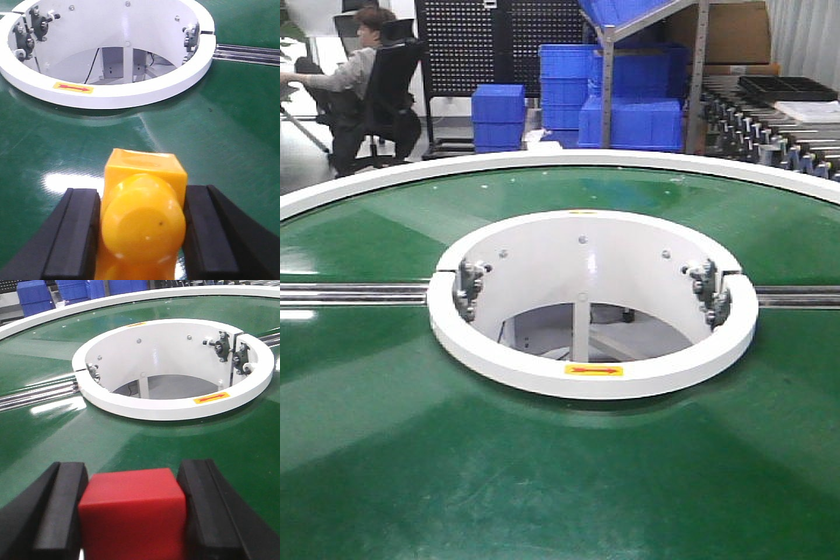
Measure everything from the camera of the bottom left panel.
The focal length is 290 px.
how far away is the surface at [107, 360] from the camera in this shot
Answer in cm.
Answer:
About 109.3 cm.
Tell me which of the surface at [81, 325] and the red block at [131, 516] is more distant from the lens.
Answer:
The surface at [81, 325], it's more distant.
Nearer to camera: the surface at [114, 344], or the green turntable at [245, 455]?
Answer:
The nearer one is the green turntable at [245, 455].
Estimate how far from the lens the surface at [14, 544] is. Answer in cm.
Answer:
7.1 cm.
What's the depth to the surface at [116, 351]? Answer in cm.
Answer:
112.2 cm or so.
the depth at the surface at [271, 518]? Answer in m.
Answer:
The depth is 0.448 m.
